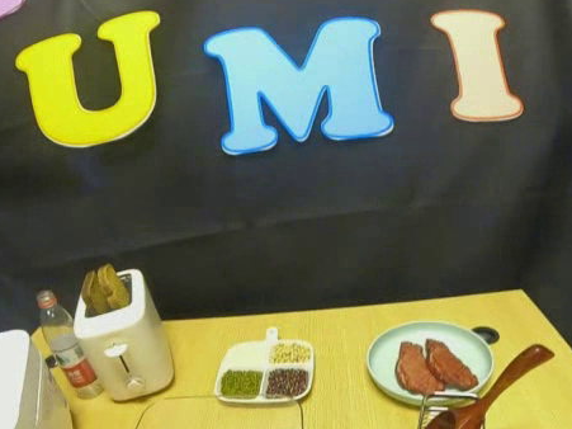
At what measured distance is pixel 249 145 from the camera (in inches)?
31.48

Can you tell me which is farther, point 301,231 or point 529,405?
point 301,231

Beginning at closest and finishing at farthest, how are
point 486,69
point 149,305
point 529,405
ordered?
point 529,405, point 149,305, point 486,69

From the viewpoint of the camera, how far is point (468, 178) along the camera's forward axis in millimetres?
795

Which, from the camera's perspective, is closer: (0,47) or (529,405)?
(529,405)

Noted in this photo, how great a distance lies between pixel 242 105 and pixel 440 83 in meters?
0.398

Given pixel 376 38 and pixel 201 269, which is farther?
pixel 201 269

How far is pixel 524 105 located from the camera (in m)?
0.744

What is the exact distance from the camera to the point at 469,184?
797 millimetres

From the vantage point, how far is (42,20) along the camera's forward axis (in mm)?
683

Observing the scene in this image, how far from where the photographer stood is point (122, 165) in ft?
2.596

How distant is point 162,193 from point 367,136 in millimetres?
430

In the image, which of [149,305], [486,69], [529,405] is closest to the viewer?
[529,405]

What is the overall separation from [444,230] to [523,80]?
426 millimetres

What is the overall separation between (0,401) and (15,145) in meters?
0.637

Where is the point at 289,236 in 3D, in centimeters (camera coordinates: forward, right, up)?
(85.0, 0.8, -5.2)

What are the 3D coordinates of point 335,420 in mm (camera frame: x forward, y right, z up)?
(484, 67, -314)

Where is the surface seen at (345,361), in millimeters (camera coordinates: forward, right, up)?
(613, 97, -266)

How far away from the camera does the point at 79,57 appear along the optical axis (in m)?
0.715

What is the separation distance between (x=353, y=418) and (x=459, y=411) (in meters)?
0.176

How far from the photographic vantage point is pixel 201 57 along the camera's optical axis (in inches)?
29.30

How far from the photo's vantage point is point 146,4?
70.0 centimetres

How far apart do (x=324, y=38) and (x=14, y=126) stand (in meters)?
0.677
